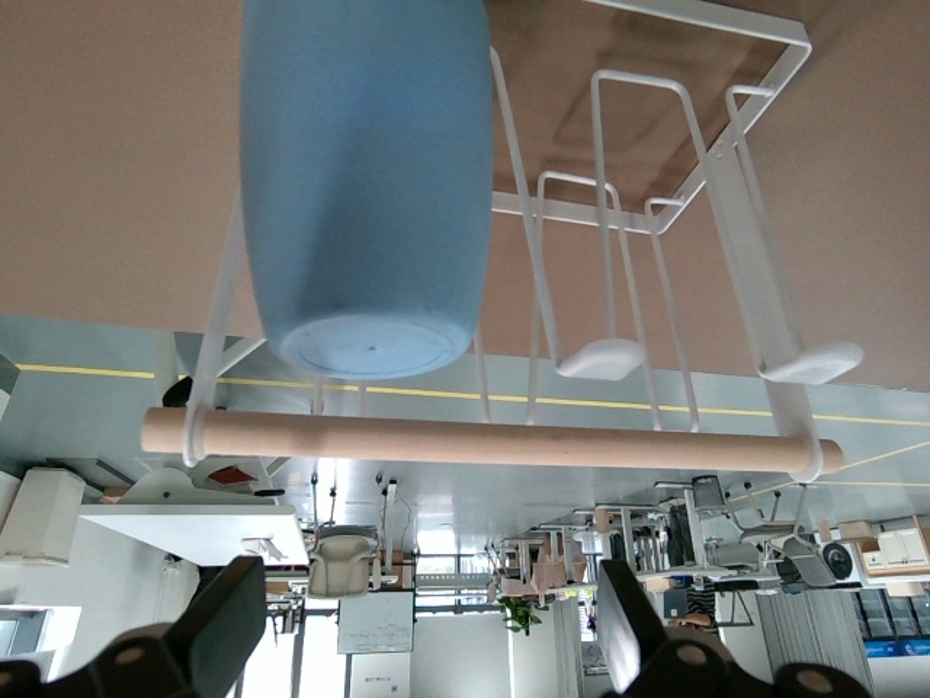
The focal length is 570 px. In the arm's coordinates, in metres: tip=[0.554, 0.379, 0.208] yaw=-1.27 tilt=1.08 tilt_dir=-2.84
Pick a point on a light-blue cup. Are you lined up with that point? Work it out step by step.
Light-blue cup: pixel (365, 175)
Spot straight below the gripper: (435, 422)
Error right in the image ≈ -0.013 m
Error up in the image ≈ 0.066 m
Image right, in the arm's axes = (cos(yaw), sin(yaw)) = (cos(-1.27), sin(-1.27)) = (0.296, -0.955)
Image up, in the arm's axes = (-sin(yaw), cos(yaw)) = (0.955, 0.296)
Move = error right * image right + error up * image up = -0.013 * (0.296, -0.955) + 0.066 * (0.955, 0.296) = (0.059, 0.032) m
Goal = tip + move = (0.554, 0.379) + (0.059, 0.032) = (0.613, 0.411) m
Distance to move = sqrt(0.059^2 + 0.032^2) = 0.067 m
Lined up (within 0.02 m)? 0.067 >= 0.02, so no
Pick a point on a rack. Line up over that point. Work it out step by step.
Rack: pixel (727, 175)
Spot straight below the gripper: (435, 422)
Error right in the image ≈ 0.143 m
Error up in the image ≈ -0.051 m (measured in the arm's xy plane; from this camera angle, the point appears above the landing spot)
Image right, in the arm's axes = (cos(yaw), sin(yaw)) = (cos(-1.27), sin(-1.27)) = (0.296, -0.955)
Image up, in the arm's axes = (-sin(yaw), cos(yaw)) = (0.955, 0.296)
Move = error right * image right + error up * image up = 0.143 * (0.296, -0.955) + (-0.051) * (0.955, 0.296) = (-0.006, -0.152) m
Goal = tip + move = (0.554, 0.379) + (-0.006, -0.152) = (0.548, 0.227) m
Distance to move = sqrt((-0.006)^2 + (-0.152)^2) = 0.152 m
Lined up already (within 0.02 m)? 0.152 >= 0.02, so no
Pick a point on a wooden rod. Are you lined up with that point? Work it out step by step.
Wooden rod: pixel (494, 441)
Spot straight below the gripper: (435, 422)
Error right in the image ≈ 0.020 m
Error up in the image ≈ -0.018 m
Image right, in the arm's axes = (cos(yaw), sin(yaw)) = (cos(-1.27), sin(-1.27)) = (0.296, -0.955)
Image up, in the arm's axes = (-sin(yaw), cos(yaw)) = (0.955, 0.296)
Move = error right * image right + error up * image up = 0.020 * (0.296, -0.955) + (-0.018) * (0.955, 0.296) = (-0.011, -0.024) m
Goal = tip + move = (0.554, 0.379) + (-0.011, -0.024) = (0.543, 0.355) m
Distance to move = sqrt((-0.011)^2 + (-0.024)^2) = 0.026 m
Lined up (within 0.02 m)? 0.026 >= 0.02, so no
